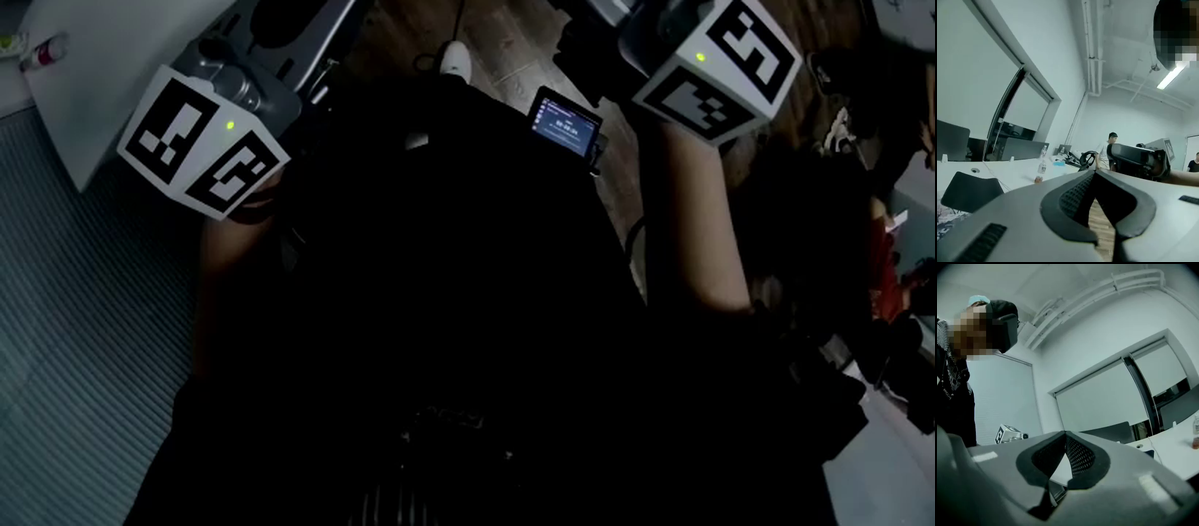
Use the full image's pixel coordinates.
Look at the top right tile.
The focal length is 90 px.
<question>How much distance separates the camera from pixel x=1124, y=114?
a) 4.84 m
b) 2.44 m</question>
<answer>b</answer>
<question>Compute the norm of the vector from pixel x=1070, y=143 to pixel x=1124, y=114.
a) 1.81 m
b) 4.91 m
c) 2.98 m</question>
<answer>a</answer>
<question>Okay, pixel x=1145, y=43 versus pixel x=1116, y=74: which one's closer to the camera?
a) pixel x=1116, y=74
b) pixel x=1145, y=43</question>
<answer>b</answer>
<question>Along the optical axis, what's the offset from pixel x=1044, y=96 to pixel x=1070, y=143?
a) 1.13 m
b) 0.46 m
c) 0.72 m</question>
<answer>a</answer>
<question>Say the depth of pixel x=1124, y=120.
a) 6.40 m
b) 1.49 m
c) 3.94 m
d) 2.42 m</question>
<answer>d</answer>
